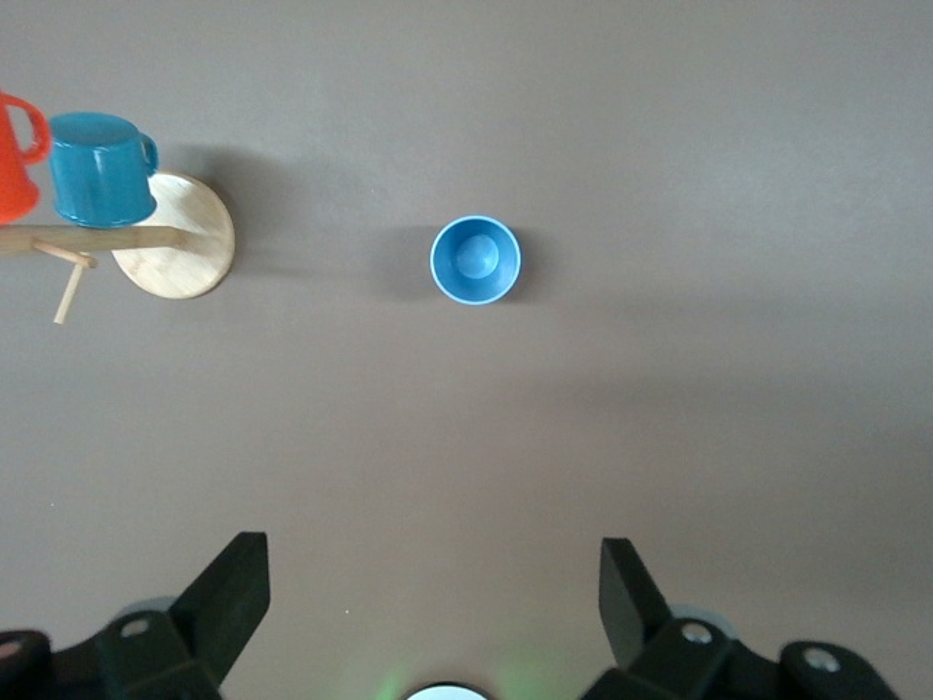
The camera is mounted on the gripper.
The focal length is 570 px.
Q1. What is the distance that the fingertips are from the blue cup at (102, 161)?
a) 128.5 cm b) 42.9 cm c) 74.2 cm
A1. b)

